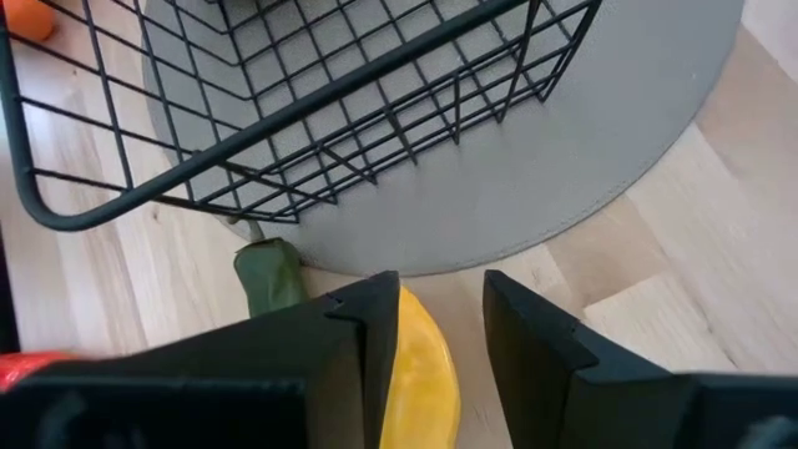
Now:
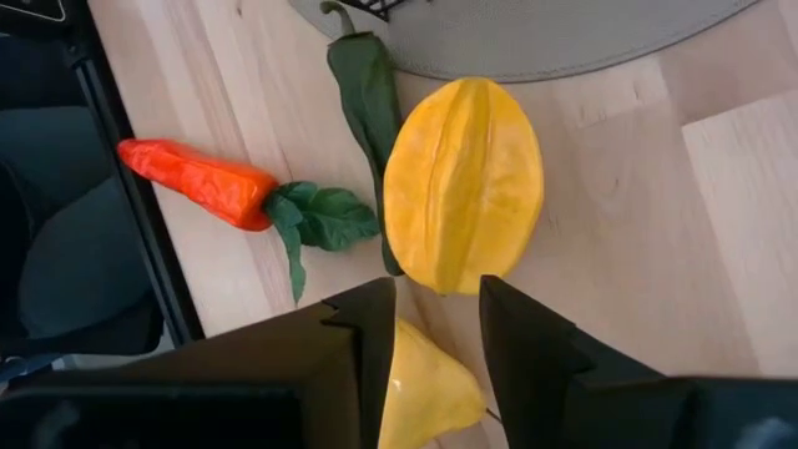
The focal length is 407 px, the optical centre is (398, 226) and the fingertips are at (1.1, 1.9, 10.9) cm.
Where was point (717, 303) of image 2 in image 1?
out of view
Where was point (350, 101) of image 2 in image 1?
[257, 305]
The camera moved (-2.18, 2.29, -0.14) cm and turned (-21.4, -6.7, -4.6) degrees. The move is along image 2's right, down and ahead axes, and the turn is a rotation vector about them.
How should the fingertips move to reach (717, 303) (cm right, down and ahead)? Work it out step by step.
Match in image 1: out of view, so can't triangulate
Depth by eye ≈ 19.6 cm
Right of the camera ≈ 15.6 cm
Down from the camera ≈ 3.8 cm
Offset = (right, down, depth) - fingertips = (15.6, 3.8, 19.6) - (1.1, 1.9, 10.9) = (14.5, 1.9, 8.7) cm
Is that point where the fingertips would close? no
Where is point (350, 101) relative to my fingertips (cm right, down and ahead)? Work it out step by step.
Match in image 1: (257, 305)
Lens distortion: small
With the camera's turn undone = (257, 305) rotated by (21.4, 6.7, 4.6) degrees = (309, 142)
Parallax in x = 309 - 350 = -41 px
Pixels from centre = 309 - 398 = -89 px
Depth = (focal length × move right - pixels from centre × move ahead) / parallax = (407 × (-2.18) - (-89) × (-0.14)) / (-41) = (-887.26 - 12.46) / (-41) = -899.72 / (-41) = 21.9 cm
Right of the camera = (x - centre x) × depth / focal length = (350 - 398) × 21.9 / 407 = -2.6 cm
Down from the camera = (y - centre y) × depth / focal length = (101 - 226) × 21.9 / 407 = -6.7 cm
Offset = (right, down, depth) - fingertips = (-2.6, -6.7, 21.9) - (1.1, 1.9, 10.9) = (-3.7, -8.6, 11.0) cm
Is that point where the fingertips would close? no
